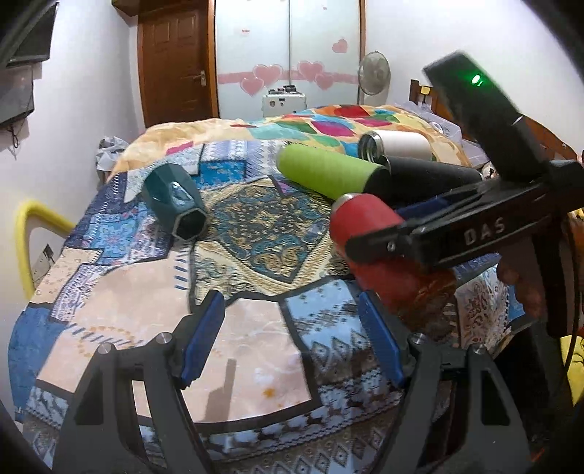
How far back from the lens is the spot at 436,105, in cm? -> 118.2 centimeters
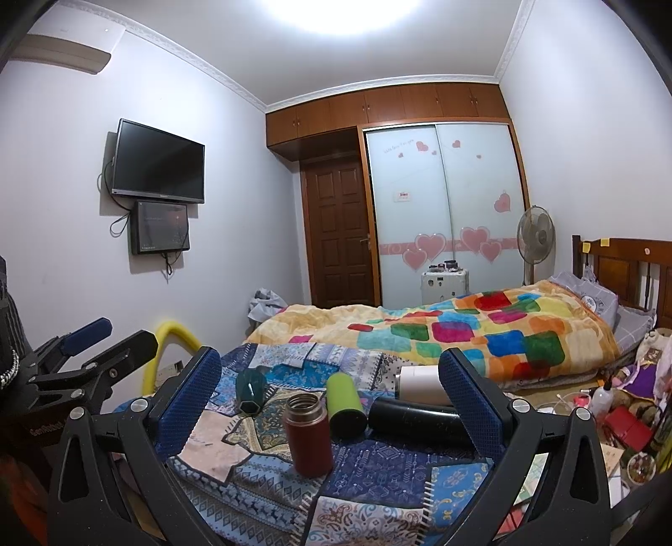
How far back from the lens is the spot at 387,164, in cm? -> 221.3 centimeters
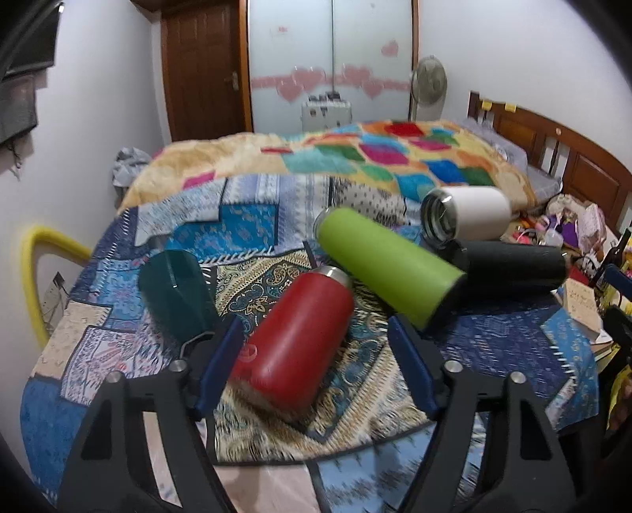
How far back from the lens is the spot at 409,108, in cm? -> 180.3 centimeters
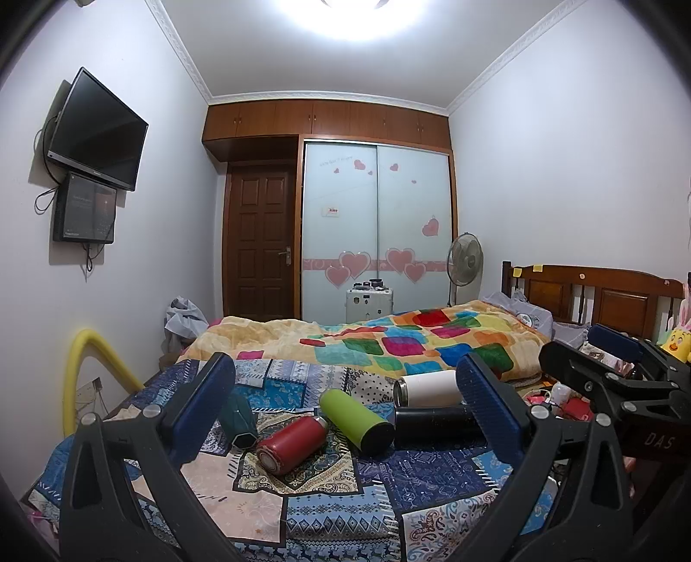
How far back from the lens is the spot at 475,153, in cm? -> 200.2 centimeters
